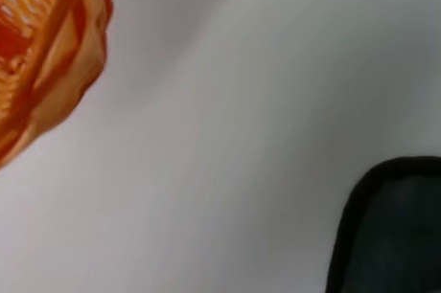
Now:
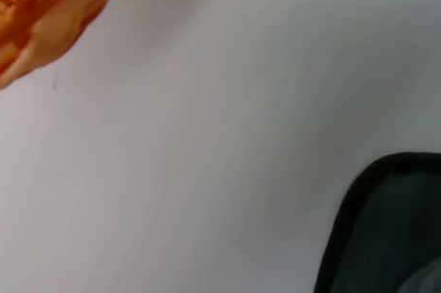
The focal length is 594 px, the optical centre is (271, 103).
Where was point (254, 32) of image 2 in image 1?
[245, 52]
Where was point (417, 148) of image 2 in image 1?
[412, 154]
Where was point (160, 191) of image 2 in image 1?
[168, 214]
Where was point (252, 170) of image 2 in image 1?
[255, 187]
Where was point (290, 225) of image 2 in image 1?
[295, 237]
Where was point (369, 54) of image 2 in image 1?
[358, 65]
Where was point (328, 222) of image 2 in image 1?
[331, 231]
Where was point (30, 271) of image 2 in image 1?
out of view
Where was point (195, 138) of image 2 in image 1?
[197, 160]
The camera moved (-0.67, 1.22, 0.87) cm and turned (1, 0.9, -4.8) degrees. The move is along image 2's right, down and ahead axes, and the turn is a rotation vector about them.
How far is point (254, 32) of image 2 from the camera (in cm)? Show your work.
In image 1: (245, 52)
Lens distortion: small
Without the rotation = (245, 52) rotated by (-1, -0.9, 4.8) degrees = (240, 60)
Shift in y = 60 - 32 = 28 px
Pixels from centre = 60 - 103 = -43 px
Depth = (focal length · move down - pixels from centre · move ahead) / shift = (594 · 1.22 - (-43) · 0.87) / 28 = (724.68 - (-37.41)) / 28 = 762.09 / 28 = 27.2 cm
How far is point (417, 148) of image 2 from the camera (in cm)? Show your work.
In image 1: (412, 154)
Lens distortion: small
Without the rotation = (412, 154) rotated by (-1, -0.9, 4.8) degrees = (397, 175)
Shift in y = 175 - 148 = 27 px
Pixels from centre = 175 - 103 = 72 px
Depth = (focal length · move down - pixels from centre · move ahead) / shift = (594 · 1.22 - 72 · 0.87) / 27 = (724.68 - 62.64) / 27 = 662.04 / 27 = 24.5 cm
